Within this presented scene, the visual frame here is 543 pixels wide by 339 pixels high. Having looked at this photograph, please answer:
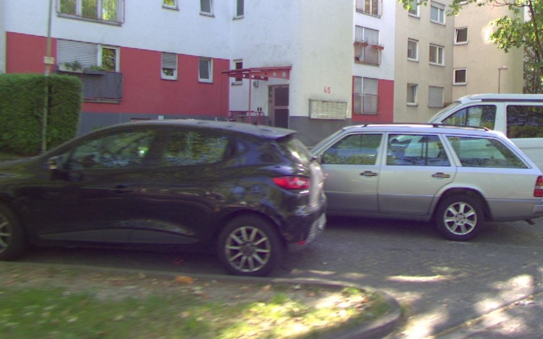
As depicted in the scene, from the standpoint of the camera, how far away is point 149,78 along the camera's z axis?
2095 centimetres

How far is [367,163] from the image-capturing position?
7112 millimetres

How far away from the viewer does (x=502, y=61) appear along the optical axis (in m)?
33.0

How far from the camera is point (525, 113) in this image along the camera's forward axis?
8.56 meters

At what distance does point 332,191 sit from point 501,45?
2469cm

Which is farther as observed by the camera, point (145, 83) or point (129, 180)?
point (145, 83)

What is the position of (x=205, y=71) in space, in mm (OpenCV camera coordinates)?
(-2748, -4040, 22733)

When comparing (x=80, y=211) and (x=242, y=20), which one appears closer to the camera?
(x=80, y=211)

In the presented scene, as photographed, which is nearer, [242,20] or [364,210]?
[364,210]

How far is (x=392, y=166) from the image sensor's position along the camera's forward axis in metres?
6.98

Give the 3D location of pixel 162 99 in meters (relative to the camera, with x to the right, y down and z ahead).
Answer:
(-4.25, -2.66, 21.38)

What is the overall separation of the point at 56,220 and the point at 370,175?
3.76 m

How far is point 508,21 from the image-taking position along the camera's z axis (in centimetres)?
2733

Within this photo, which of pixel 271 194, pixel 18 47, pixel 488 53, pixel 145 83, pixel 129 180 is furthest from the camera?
pixel 488 53

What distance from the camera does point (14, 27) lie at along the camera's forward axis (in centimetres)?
1782

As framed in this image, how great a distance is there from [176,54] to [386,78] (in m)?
14.0

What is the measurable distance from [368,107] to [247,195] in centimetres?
2572

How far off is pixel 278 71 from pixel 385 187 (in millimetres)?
13758

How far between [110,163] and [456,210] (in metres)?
4.20

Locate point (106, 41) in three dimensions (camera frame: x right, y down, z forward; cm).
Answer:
(-594, -449, 1976)

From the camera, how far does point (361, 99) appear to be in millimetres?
29403

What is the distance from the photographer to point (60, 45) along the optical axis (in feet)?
61.7

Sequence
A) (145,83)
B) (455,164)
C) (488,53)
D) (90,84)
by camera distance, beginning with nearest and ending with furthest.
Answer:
(455,164) → (90,84) → (145,83) → (488,53)
